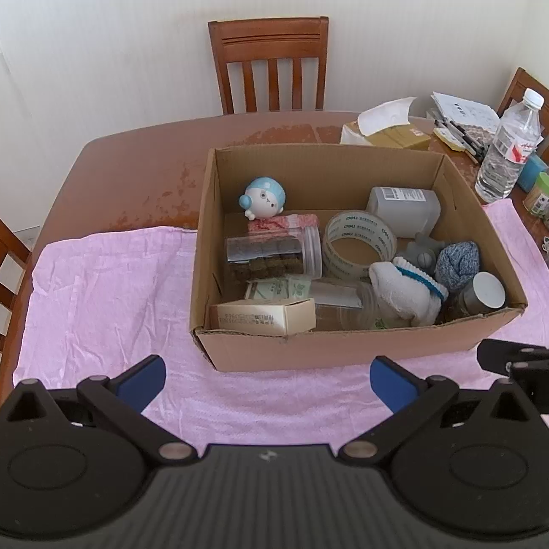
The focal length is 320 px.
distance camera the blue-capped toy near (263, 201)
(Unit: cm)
33.6 cm
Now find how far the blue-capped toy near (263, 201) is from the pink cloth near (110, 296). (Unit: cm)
21.1 cm
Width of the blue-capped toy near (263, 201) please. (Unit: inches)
2.0 in
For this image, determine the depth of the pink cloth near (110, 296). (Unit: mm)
344 mm
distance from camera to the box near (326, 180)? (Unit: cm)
36.2 cm
